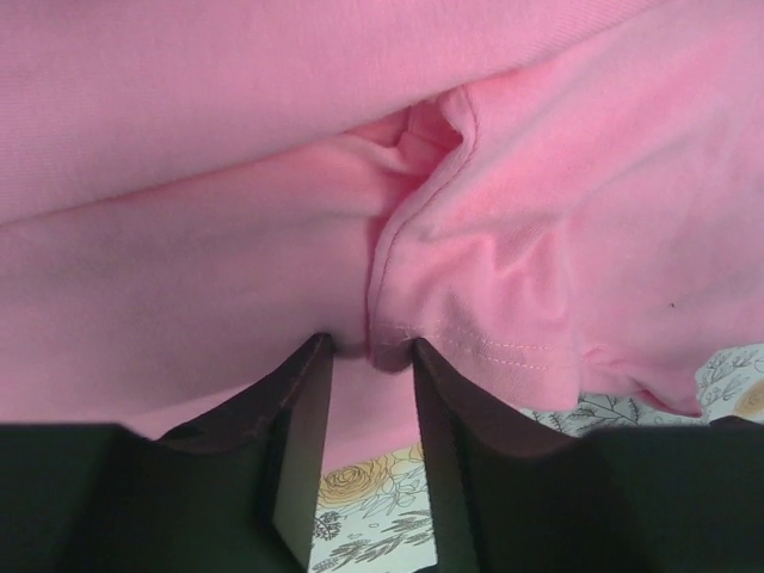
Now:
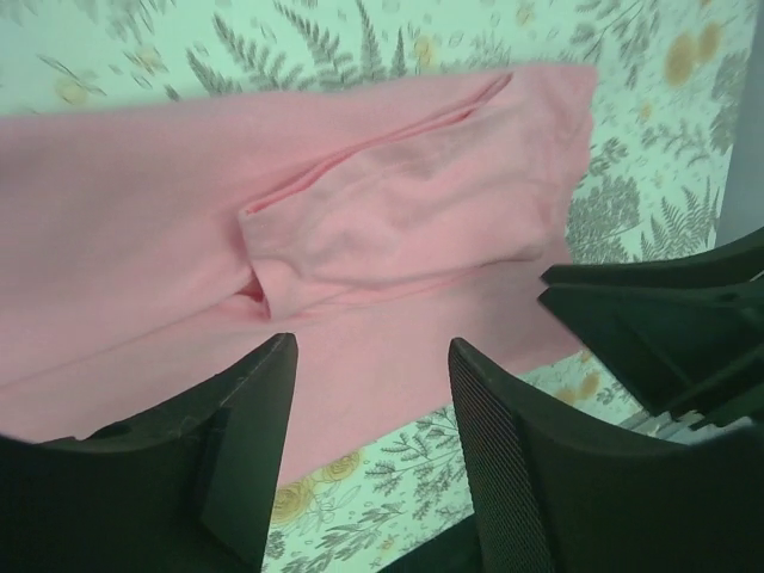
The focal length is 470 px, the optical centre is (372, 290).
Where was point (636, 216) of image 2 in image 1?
out of view
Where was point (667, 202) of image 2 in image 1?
out of view
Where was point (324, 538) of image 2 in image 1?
[395, 522]
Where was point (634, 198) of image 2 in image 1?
out of view
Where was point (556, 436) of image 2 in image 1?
on the gripper
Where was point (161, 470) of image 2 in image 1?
on the gripper
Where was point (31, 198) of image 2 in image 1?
out of view
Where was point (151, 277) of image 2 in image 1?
[111, 77]
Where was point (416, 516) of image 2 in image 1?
hidden
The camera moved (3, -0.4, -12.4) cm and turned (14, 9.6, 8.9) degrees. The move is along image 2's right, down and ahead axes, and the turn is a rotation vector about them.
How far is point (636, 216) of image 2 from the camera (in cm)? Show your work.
In image 1: out of view, so can't triangulate
Depth ≈ 40.1 cm
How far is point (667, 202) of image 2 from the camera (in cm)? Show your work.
In image 1: out of view, so can't triangulate
Depth ≈ 41.9 cm
